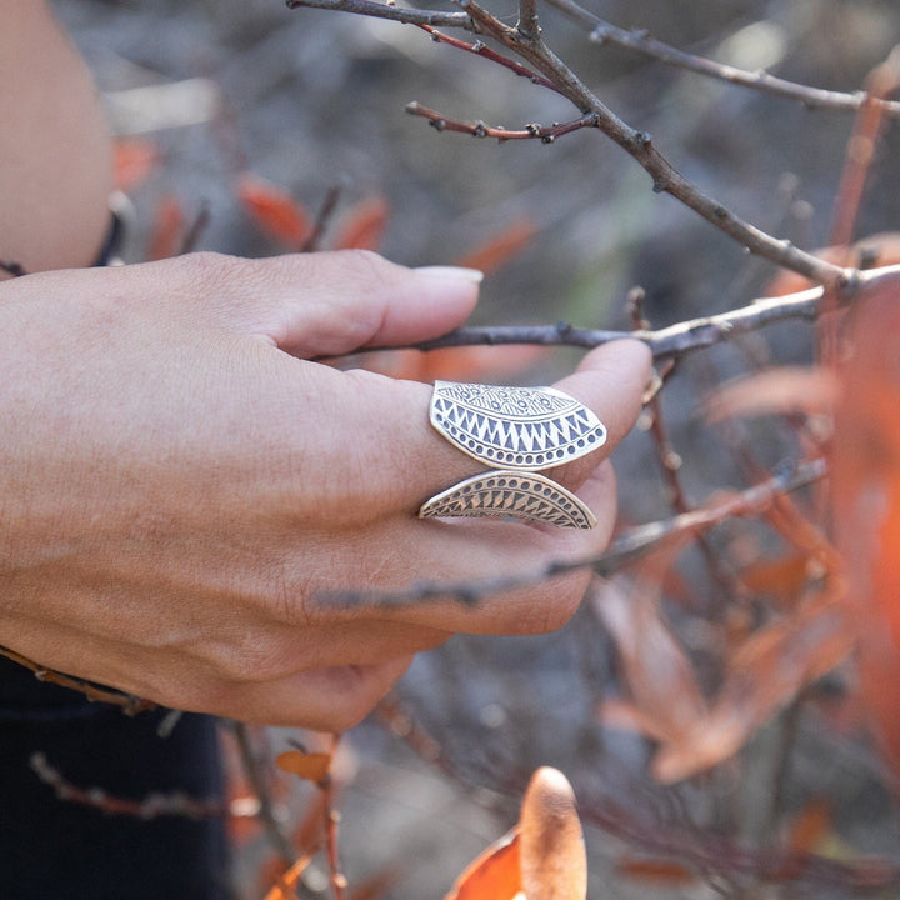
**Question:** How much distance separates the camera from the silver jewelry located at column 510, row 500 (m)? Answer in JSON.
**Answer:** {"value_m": 0.248}

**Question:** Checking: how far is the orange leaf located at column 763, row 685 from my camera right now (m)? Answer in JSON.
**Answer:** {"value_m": 0.317}

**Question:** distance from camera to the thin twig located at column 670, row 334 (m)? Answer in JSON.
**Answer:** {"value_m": 0.275}

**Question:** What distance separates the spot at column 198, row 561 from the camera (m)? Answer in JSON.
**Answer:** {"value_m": 0.242}

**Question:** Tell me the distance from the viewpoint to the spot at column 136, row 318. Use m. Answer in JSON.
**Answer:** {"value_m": 0.244}

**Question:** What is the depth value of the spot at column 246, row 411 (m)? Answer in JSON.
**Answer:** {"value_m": 0.235}

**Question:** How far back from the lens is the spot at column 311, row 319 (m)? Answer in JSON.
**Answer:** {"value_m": 0.261}

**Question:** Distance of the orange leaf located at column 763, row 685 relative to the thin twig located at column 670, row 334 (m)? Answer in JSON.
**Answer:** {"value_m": 0.091}

